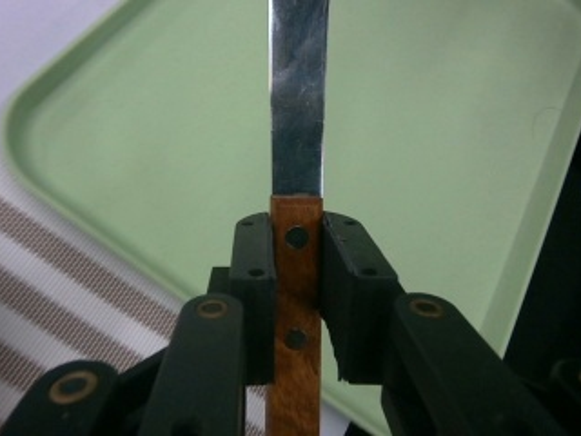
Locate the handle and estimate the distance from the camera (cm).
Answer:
(296, 273), 9.4 cm

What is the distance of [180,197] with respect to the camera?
0.636 feet

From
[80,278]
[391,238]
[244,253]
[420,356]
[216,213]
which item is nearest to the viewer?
[420,356]

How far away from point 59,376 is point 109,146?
15.4 centimetres

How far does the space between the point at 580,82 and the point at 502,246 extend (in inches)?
6.71

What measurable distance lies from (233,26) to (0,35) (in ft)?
0.398

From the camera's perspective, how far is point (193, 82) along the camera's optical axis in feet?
0.695

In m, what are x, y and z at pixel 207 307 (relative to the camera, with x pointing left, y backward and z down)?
(0.014, -0.068, 0.016)

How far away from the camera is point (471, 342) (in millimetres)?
61

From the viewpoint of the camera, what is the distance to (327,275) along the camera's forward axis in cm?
8.9

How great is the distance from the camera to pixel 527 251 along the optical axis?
253mm

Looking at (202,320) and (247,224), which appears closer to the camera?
(202,320)

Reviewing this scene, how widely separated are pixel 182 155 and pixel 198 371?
163 mm

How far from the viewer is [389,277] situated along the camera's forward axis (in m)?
0.073

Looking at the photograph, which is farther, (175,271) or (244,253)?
(175,271)

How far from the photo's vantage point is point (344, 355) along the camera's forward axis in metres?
0.076

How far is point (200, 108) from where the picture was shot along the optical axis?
209 mm

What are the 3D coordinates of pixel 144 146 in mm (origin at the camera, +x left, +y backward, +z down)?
(74, -193, -36)
